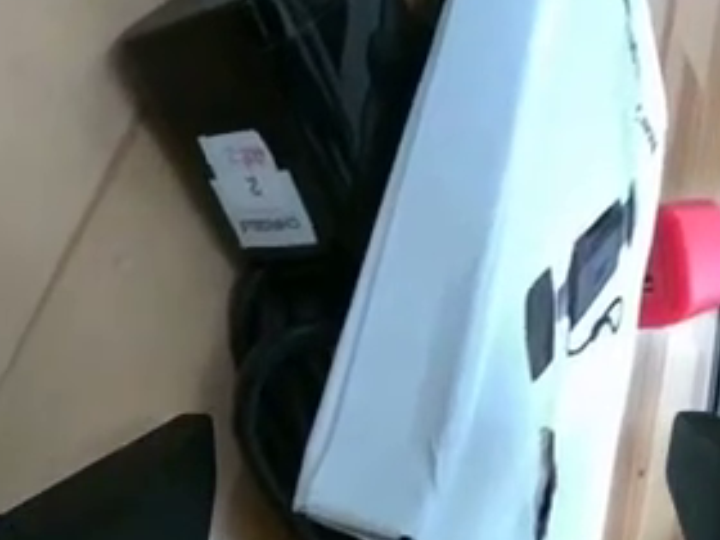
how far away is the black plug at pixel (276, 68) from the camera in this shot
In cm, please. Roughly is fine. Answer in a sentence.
Looking through the camera, the black plug at pixel (276, 68) is about 10 centimeters away.

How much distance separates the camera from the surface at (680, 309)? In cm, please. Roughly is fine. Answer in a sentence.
From where the picture was taken, the surface at (680, 309) is about 22 centimeters away.

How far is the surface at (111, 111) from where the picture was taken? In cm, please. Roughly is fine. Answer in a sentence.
Along the camera's viewing axis, the surface at (111, 111) is 12 centimeters out.

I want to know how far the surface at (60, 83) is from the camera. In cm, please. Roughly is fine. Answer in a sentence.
From where the picture was taken, the surface at (60, 83) is about 11 centimeters away.

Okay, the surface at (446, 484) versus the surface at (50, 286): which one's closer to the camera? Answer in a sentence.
Looking at the surface at (446, 484) and the surface at (50, 286), the camera sits closer to the surface at (446, 484).

